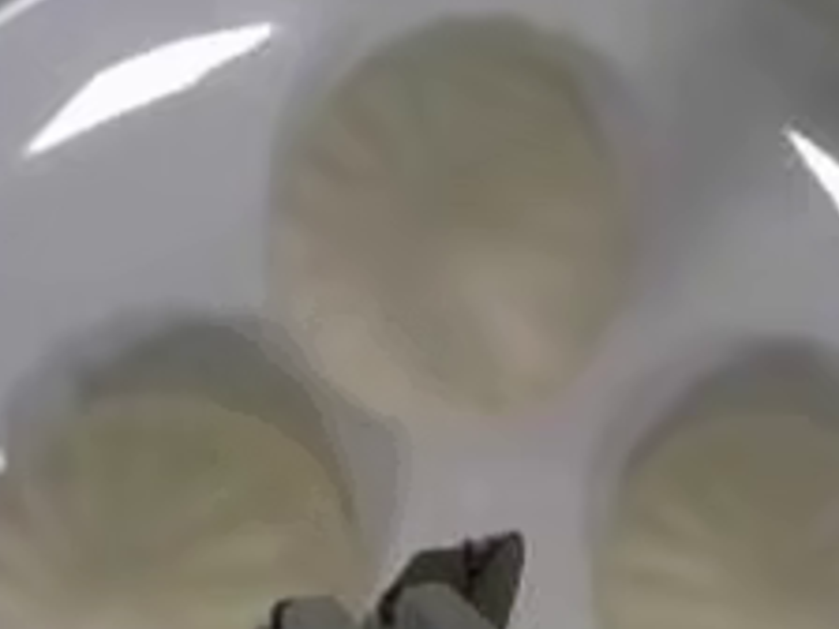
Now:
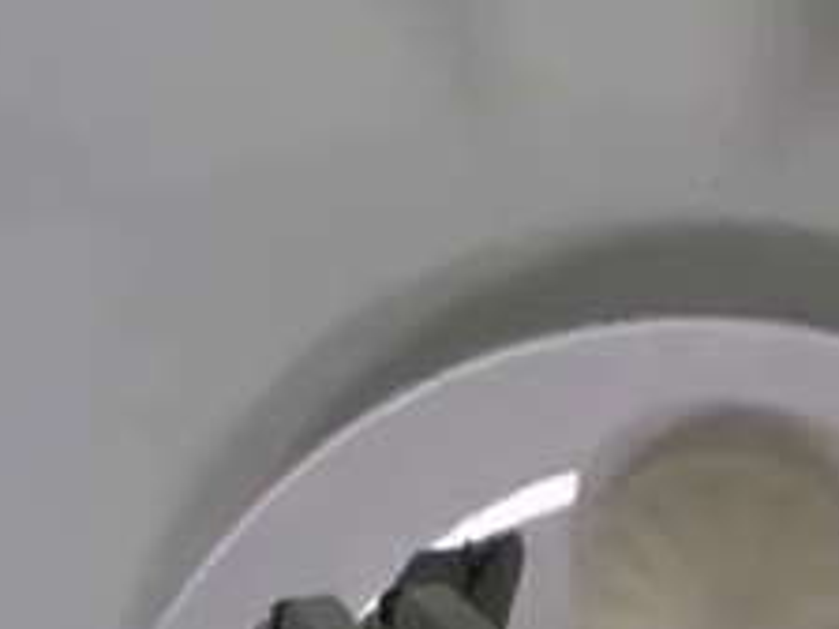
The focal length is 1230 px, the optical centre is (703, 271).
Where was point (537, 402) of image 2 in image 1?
[210, 9]
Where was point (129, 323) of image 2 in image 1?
out of view
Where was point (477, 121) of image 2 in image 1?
out of view
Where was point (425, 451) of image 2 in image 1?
[70, 68]
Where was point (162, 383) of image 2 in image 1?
out of view
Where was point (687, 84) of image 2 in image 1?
out of view
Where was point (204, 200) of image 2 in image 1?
out of view
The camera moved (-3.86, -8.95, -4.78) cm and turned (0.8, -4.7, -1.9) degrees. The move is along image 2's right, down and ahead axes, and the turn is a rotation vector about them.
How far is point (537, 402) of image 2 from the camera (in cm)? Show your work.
In image 1: (210, 9)
Lens distortion: small
With the camera's turn undone = (210, 9) rotated by (-0.8, 4.7, 1.9) degrees = (333, 20)
Parallax in y = 20 − 402 = -382 px
Pixels from centre = 20 − 271 = -251 px
Depth = (focal length × move down − pixels from centre × move ahead) ÷ parallax = (1230 × (-8.95) − (-251) × (-4.78)) ÷ (-382) = (-11008.5 − 1199.78) ÷ (-382) = -12208.28 ÷ (-382) = 32.0 cm
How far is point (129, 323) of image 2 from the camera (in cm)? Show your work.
In image 1: out of view, so can't triangulate
Depth by eye ≈ 33.0 cm
